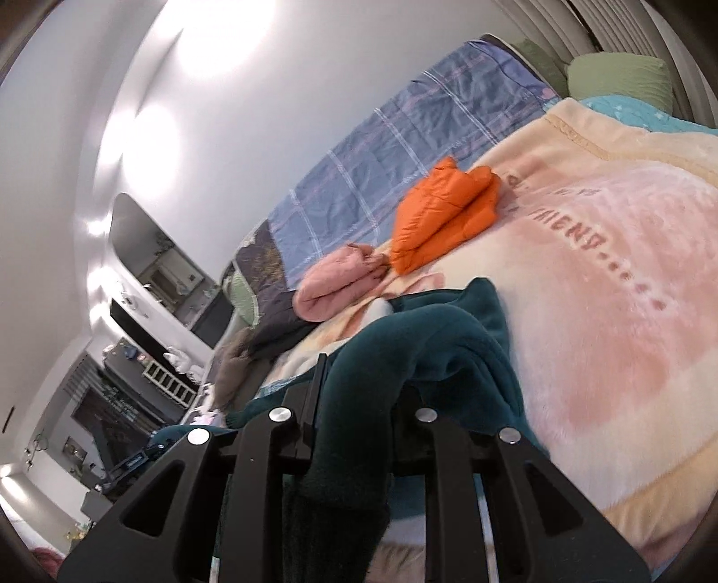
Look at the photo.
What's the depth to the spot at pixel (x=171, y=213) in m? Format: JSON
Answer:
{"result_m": 1.82}
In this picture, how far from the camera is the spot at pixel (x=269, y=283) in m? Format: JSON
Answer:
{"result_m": 1.64}
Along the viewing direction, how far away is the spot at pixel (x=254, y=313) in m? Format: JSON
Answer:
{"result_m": 1.77}
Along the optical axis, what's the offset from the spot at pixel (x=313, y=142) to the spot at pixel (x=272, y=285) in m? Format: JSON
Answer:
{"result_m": 0.31}
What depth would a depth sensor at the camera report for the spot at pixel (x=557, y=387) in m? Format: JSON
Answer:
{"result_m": 0.18}
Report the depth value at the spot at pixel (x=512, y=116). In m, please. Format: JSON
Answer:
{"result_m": 0.79}
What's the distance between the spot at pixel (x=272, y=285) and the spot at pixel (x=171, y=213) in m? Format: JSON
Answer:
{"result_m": 1.18}
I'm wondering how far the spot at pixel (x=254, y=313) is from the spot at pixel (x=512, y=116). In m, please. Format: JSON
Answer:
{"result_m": 1.82}
